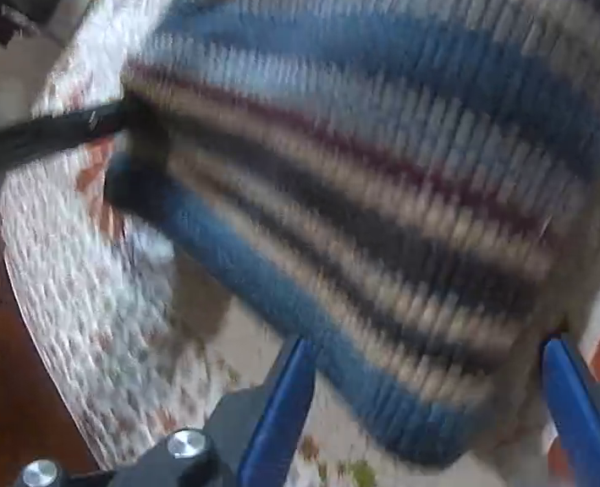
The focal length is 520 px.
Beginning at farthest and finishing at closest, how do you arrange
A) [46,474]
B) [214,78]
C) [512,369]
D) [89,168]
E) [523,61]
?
[89,168] > [214,78] > [512,369] > [523,61] > [46,474]

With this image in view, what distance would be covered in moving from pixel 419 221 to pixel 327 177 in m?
0.040

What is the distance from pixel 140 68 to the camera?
0.264 meters

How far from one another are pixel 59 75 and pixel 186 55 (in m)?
0.542

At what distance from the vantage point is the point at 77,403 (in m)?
0.394

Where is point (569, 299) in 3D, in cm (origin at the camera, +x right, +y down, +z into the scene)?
(9.8, 2.2, 17.3)

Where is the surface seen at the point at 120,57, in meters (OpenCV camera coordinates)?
(-0.206, -0.196, 0.524)

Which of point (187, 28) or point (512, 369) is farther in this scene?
point (187, 28)

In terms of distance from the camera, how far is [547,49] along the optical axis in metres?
0.124

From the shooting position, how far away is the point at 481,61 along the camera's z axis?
0.129m

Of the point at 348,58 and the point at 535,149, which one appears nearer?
the point at 535,149

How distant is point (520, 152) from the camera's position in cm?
13.0

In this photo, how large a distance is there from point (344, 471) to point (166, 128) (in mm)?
189

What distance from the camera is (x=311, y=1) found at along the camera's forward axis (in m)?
0.194

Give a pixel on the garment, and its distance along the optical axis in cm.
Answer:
(393, 105), 14.5 cm

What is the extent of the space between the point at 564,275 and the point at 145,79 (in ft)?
0.737

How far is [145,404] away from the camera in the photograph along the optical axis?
1.090 feet

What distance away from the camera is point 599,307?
16.4cm
